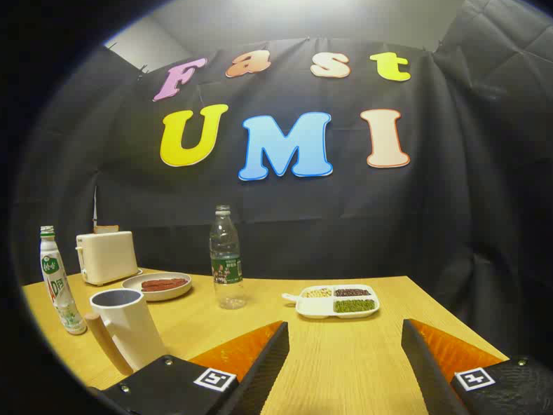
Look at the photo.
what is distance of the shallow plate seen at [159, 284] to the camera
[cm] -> About 51 cm.
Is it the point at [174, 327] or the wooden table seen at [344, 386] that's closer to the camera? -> The wooden table seen at [344, 386].
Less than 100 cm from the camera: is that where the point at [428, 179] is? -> Yes.
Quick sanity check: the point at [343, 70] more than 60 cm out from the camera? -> Yes.
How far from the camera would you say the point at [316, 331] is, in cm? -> About 27 cm.
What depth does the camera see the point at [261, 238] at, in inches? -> About 32 in.
